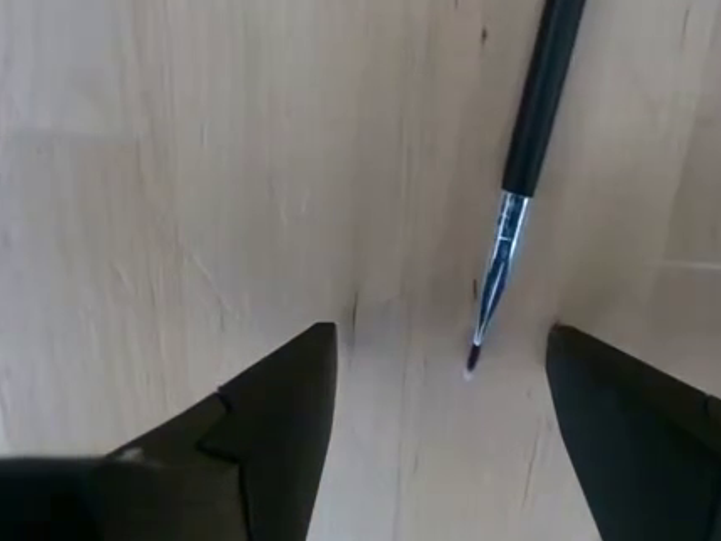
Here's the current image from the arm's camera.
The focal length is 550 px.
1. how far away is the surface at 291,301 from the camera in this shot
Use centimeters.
11.2 cm.
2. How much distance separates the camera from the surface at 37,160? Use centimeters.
10.9 cm.
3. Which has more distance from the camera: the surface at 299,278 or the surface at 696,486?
The surface at 299,278.
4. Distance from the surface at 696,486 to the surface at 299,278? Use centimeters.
7.4 cm.
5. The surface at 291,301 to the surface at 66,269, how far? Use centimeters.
4.8 cm.
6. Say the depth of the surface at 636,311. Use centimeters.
10.1 cm.
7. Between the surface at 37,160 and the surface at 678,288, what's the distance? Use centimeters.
12.5 cm.
